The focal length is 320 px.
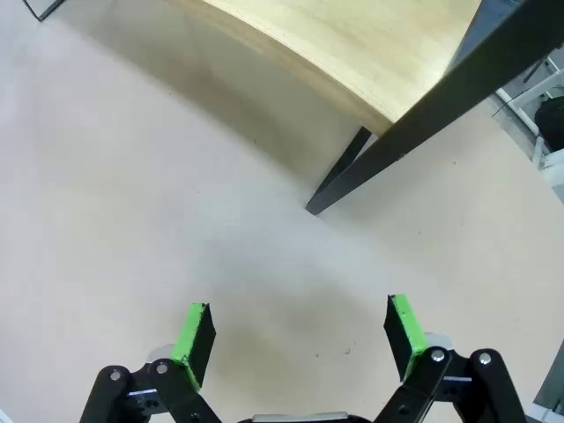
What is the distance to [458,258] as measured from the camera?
267 millimetres

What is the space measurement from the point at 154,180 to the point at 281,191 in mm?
105

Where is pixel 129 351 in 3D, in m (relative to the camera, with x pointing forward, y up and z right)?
(0.224, -0.109, -0.126)

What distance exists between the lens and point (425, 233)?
26.5 centimetres

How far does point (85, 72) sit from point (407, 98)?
0.978ft

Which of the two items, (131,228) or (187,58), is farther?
(187,58)

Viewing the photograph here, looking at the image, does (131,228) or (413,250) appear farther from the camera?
(413,250)

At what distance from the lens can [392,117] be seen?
0.327ft

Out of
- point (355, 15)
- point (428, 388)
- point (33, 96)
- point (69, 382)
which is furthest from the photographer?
point (33, 96)

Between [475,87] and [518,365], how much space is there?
0.359 meters

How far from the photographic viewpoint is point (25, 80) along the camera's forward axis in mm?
239

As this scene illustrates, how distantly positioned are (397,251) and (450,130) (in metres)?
0.140

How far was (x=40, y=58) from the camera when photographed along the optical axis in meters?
0.244

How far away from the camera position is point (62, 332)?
21.7 cm

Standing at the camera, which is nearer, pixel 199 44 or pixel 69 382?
pixel 69 382

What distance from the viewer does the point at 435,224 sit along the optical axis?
268mm

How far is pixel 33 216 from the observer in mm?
226

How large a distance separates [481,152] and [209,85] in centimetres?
28.1

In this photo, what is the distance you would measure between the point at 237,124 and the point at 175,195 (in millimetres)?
78

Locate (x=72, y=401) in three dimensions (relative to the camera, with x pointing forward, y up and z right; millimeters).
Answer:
(208, -167, -191)

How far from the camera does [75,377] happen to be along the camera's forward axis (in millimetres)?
213

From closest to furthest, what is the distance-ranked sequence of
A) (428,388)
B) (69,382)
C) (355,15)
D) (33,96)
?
(428,388), (355,15), (69,382), (33,96)

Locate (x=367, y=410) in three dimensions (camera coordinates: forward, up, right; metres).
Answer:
(0.239, -0.170, 0.075)
